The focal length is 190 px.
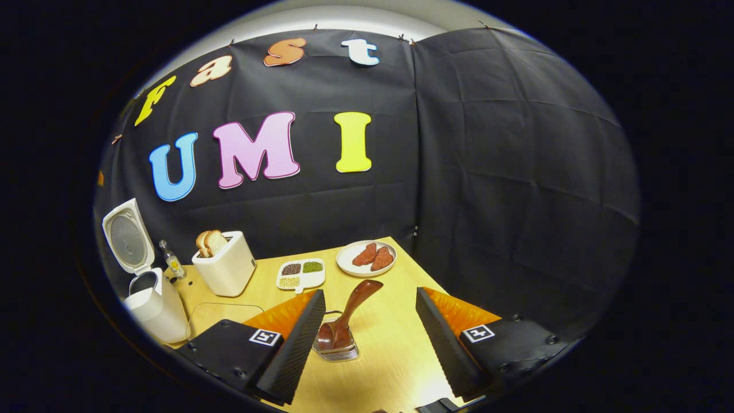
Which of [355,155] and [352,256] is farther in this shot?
[355,155]

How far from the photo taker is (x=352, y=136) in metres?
0.734

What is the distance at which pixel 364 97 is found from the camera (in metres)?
0.700

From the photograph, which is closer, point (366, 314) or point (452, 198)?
point (366, 314)

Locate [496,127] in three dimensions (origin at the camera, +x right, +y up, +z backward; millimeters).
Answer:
(522, 385, -528)

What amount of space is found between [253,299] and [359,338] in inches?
12.95

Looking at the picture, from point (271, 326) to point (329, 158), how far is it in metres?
0.728

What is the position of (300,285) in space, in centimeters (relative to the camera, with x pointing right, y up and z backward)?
(-18.8, -23.7, -45.5)

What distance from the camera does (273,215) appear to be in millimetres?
684

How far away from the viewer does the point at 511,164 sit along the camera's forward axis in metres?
0.526

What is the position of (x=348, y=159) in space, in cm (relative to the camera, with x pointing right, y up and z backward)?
(-8.2, 25.2, -75.3)

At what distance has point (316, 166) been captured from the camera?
70.6 centimetres

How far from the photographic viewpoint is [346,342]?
217 millimetres

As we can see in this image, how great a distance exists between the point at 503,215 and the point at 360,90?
0.880m

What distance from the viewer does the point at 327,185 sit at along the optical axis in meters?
0.747

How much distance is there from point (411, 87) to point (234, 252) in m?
1.165

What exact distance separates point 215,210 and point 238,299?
1.413 feet

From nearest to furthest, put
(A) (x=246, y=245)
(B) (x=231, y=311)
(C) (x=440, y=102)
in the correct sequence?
(B) (x=231, y=311)
(A) (x=246, y=245)
(C) (x=440, y=102)

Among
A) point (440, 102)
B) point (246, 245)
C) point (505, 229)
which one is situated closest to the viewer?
point (246, 245)

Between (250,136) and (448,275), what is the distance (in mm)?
1171

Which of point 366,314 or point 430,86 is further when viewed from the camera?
point 430,86

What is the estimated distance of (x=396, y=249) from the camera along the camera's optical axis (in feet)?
2.055

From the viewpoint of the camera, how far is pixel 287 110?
0.587 meters
